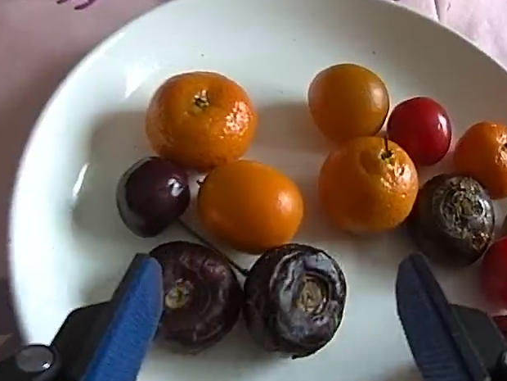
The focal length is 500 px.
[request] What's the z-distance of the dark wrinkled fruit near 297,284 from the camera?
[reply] About 16.8 cm.
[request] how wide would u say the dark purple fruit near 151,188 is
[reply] About 3.0 cm.
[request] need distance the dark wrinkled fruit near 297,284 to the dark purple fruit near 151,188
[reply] About 6.4 cm.
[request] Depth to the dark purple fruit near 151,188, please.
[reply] About 18.2 cm.
